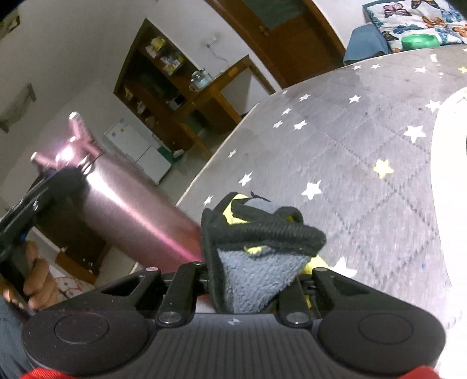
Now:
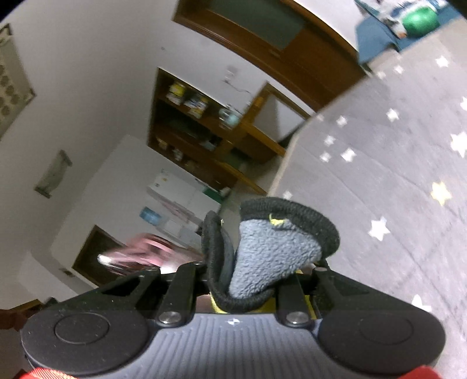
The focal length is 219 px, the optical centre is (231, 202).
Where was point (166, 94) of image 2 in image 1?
[146, 46]
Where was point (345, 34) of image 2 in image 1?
[338, 30]
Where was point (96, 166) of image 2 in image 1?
[58, 106]
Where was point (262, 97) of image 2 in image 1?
[238, 69]
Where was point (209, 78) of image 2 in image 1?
[191, 39]
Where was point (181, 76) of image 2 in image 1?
[165, 32]
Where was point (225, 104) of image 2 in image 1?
[199, 67]
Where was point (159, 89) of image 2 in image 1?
[140, 40]
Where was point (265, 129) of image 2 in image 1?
[232, 100]
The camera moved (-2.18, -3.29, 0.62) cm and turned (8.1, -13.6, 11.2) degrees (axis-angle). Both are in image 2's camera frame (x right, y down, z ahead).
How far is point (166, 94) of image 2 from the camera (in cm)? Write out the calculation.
Same point in image 1: (146, 46)
Lens distortion: too large to triangulate
Depth by eye ~ 323.9 cm
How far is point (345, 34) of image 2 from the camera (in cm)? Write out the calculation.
Same point in image 1: (338, 30)
Lens distortion: too large to triangulate
Depth by eye ~ 129.7 cm
